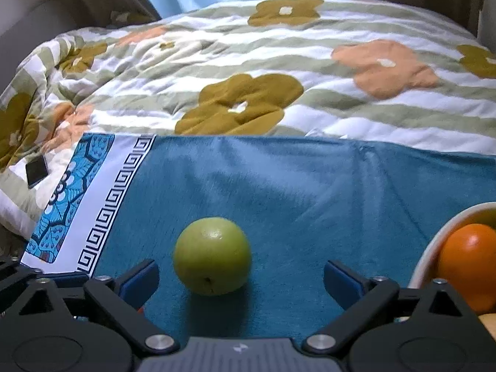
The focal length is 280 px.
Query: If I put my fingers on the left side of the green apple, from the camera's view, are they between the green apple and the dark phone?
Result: Yes
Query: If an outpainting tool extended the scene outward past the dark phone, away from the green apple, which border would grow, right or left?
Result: Left
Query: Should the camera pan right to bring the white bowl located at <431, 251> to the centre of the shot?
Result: Yes
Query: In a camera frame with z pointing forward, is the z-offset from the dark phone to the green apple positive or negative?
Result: Negative
